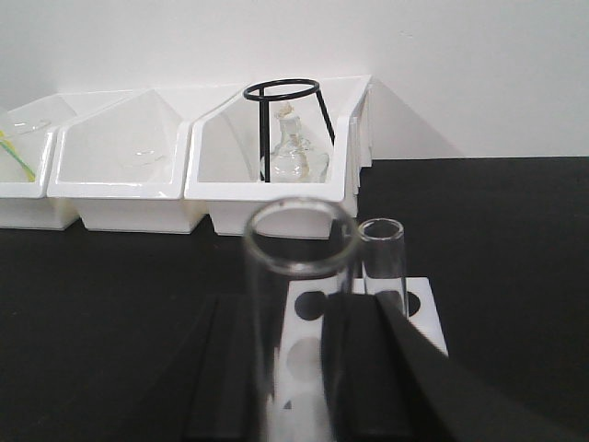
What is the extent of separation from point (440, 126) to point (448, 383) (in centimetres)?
54.3

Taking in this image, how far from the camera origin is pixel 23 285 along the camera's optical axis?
0.429 meters

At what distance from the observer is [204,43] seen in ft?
1.982

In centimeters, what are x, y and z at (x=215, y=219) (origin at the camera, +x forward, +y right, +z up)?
(46.0, -7.9, -1.4)

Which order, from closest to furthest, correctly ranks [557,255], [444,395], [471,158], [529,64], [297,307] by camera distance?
[444,395] < [297,307] < [557,255] < [529,64] < [471,158]

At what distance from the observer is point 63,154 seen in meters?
0.486

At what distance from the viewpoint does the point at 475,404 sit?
0.224 ft

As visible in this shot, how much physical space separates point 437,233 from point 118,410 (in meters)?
0.303

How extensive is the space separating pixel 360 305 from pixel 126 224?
0.439 m

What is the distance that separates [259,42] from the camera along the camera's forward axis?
587 mm

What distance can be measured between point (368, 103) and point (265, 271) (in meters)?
0.508

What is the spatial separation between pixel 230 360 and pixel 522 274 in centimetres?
33.5

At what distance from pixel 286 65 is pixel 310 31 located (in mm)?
52

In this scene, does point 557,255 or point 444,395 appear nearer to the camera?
point 444,395

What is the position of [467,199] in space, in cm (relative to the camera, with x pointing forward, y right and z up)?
(48.7, 18.4, 0.7)

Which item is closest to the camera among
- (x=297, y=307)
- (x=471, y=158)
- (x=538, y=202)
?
(x=297, y=307)

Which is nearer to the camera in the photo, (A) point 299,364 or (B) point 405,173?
(A) point 299,364

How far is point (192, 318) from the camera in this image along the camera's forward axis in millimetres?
360

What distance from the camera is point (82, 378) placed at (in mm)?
316

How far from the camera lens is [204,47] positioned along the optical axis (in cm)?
60.6

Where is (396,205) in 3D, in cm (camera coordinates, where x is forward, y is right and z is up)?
(49.1, 11.0, 0.0)

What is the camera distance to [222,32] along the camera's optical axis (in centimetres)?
59.2

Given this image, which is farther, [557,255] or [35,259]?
[35,259]
